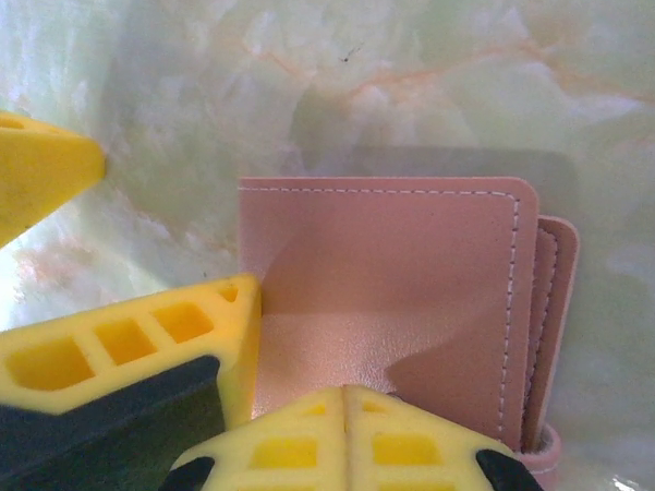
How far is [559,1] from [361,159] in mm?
51

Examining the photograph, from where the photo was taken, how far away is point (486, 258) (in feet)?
0.26

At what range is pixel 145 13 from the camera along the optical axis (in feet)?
0.46

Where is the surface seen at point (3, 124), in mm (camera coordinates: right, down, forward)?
(-109, -41, 144)

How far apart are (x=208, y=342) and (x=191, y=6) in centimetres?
10.5

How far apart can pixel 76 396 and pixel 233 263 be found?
0.237 feet

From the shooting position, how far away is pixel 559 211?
0.08 metres

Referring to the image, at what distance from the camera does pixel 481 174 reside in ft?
0.29

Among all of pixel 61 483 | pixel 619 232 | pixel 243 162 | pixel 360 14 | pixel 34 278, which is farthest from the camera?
pixel 34 278

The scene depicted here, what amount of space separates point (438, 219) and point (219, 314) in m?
0.05

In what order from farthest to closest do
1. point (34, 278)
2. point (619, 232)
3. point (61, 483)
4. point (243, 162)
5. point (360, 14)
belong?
point (34, 278)
point (243, 162)
point (360, 14)
point (619, 232)
point (61, 483)

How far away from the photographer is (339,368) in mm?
101

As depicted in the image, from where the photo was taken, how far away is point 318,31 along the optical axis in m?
0.10

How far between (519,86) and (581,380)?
6.0 centimetres

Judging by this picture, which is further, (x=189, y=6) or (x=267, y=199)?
(x=189, y=6)

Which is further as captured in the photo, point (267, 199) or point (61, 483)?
point (267, 199)

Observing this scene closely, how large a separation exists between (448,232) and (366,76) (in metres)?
0.04

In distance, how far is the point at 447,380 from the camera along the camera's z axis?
0.287ft

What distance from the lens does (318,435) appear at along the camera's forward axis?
0.07 m

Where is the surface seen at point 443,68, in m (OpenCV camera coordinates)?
(0.025, -0.038, 0.090)

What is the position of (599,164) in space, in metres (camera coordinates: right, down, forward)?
(0.051, -0.015, 0.077)

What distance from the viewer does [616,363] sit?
8.0 cm

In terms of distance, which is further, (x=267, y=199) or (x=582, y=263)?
(x=267, y=199)
